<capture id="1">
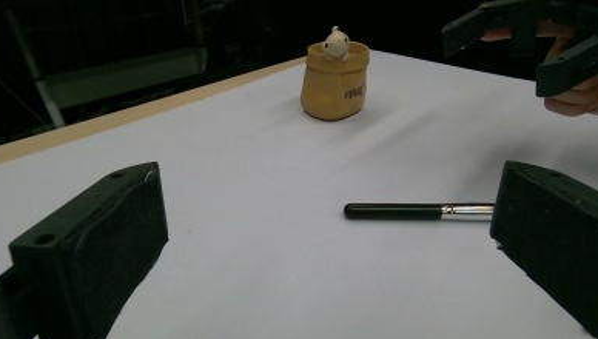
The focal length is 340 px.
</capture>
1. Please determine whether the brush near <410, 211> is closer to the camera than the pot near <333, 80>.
yes
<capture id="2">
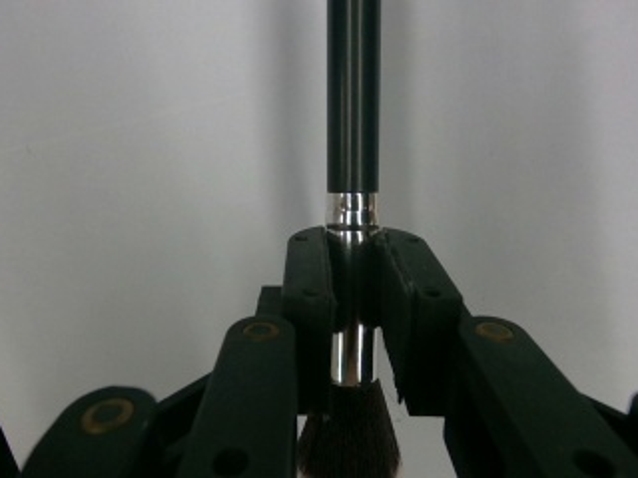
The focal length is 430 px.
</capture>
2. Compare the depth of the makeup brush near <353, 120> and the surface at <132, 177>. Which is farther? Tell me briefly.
Probably the surface at <132, 177>.
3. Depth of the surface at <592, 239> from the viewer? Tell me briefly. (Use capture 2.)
Somewhere near 143 millimetres.
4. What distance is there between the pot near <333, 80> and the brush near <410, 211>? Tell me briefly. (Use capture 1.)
Somewhere around 192 millimetres.
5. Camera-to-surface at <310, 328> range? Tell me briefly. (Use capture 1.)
189 millimetres, roughly.
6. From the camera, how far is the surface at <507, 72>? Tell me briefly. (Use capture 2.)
The camera is 132 millimetres from the surface at <507, 72>.
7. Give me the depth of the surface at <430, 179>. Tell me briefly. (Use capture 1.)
The camera is 310 millimetres from the surface at <430, 179>.
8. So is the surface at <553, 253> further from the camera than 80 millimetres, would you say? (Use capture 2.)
yes
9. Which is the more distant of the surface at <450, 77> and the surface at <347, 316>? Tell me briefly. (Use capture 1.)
My answer is the surface at <450, 77>.
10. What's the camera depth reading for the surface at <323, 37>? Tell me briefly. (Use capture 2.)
About 130 millimetres from the camera.
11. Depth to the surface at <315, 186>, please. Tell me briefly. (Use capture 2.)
138 millimetres.
